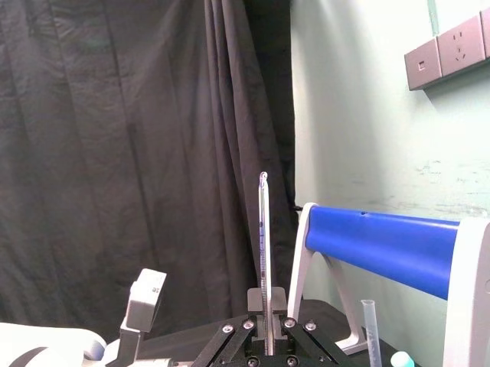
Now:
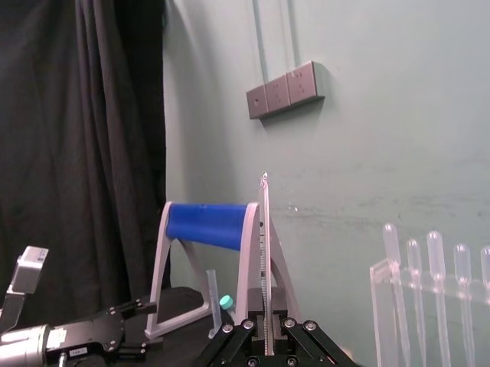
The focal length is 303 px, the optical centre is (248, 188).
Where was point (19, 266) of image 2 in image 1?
[131, 300]
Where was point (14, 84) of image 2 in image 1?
[154, 83]
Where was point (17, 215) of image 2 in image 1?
[159, 206]
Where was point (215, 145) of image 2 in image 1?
[355, 129]
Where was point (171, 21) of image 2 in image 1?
out of view
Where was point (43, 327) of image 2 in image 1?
[166, 360]
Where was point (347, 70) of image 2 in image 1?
out of view
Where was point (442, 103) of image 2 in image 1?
out of view
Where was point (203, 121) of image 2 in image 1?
[339, 102]
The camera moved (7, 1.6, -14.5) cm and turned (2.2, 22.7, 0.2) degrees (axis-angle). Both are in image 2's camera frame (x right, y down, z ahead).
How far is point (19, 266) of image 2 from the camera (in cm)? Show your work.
In image 1: (131, 300)
Lens distortion: small
Corrected for the turn = (131, 300) rotated by (-2.2, -22.7, -0.2) degrees = (-46, 350)
Disparity in y = 350 − 266 = 84 px
Pixels from centre = 350 − 188 = 162 px
Depth = (focal length × move down − pixels from centre × move ahead) ÷ disparity = (303 × 1.6 − 162 × (-14.5)) ÷ 84 = (484.8 − (-2349)) ÷ 84 = 2833.8 ÷ 84 = 33.7 cm
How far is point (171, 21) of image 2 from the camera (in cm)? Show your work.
In image 1: out of view, so can't triangulate
Estimated depth ≈ 131.2 cm
